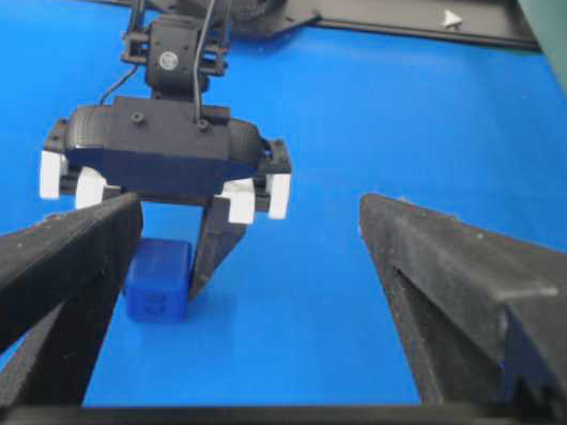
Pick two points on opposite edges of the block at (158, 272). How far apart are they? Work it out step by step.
Real size ≈ 5.5 cm
Endpoints: (154, 322), (162, 239)
Size in pixels = √((162 - 154)² + (322 - 239)²) = 83 px
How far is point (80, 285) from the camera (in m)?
0.12
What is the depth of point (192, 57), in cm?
37.6
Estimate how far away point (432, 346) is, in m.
0.12
